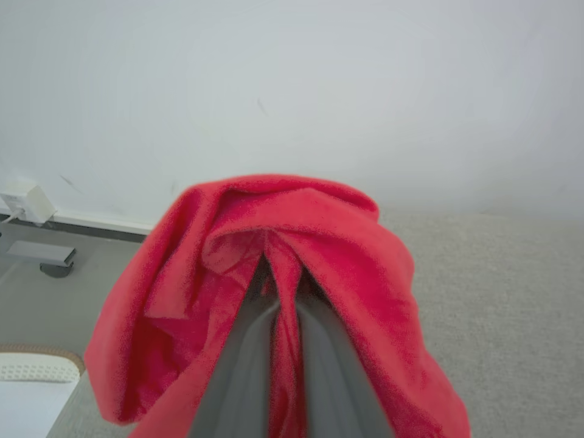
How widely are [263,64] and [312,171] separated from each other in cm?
18.6

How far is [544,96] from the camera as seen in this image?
0.353 m

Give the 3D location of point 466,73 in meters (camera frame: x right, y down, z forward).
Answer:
(0.208, -0.174, 0.357)

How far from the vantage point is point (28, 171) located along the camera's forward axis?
56.5 cm

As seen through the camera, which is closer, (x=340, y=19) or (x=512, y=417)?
(x=512, y=417)

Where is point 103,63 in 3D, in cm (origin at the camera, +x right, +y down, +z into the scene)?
(-28.0, -23.1, 41.6)

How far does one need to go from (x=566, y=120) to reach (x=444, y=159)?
5.59 inches

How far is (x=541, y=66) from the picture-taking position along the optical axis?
331 mm

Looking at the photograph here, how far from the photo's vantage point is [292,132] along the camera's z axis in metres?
0.476

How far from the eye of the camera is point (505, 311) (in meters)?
0.196

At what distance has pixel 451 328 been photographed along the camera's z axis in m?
0.190

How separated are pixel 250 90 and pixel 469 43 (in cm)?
28.6

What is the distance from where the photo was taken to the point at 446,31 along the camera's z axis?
1.088ft

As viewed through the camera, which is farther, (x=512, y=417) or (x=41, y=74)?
(x=41, y=74)

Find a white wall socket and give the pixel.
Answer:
(26,204)

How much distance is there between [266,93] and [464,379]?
41.0 cm

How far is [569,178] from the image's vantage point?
1.365ft

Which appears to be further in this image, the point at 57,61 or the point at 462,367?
the point at 57,61
